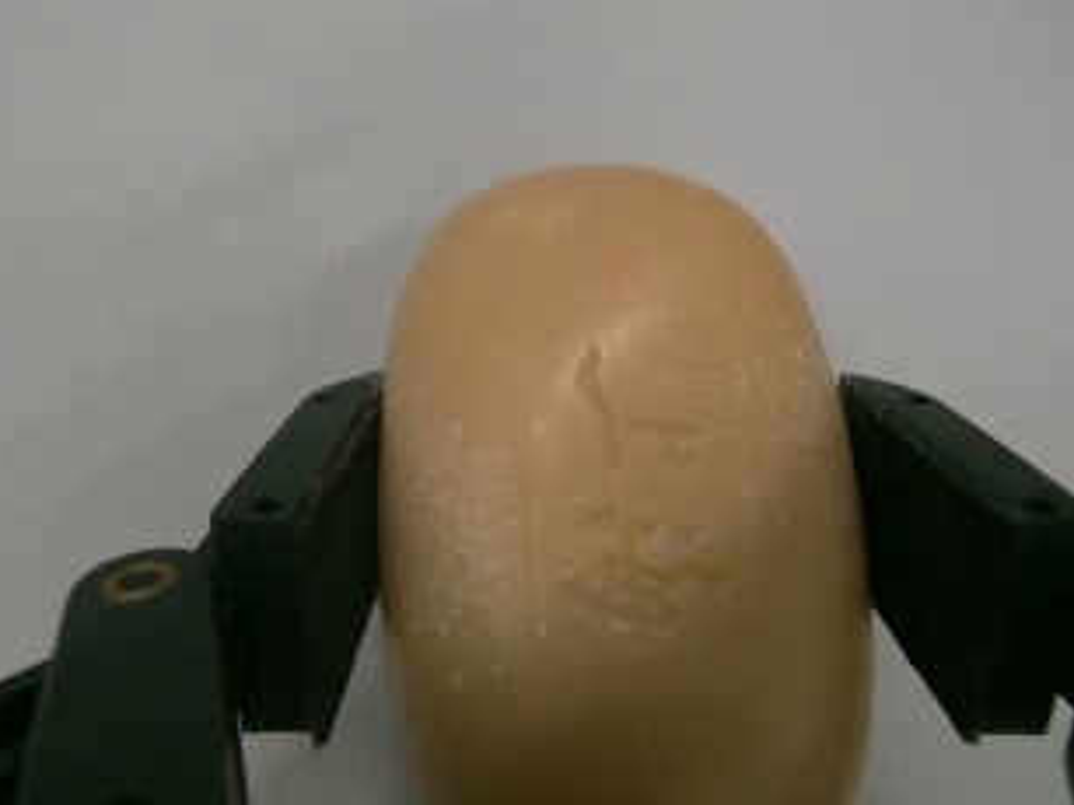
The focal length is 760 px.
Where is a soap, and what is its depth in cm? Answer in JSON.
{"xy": [627, 603], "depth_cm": 7.3}
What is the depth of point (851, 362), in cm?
13.5
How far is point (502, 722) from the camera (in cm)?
7.3
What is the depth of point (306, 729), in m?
0.070
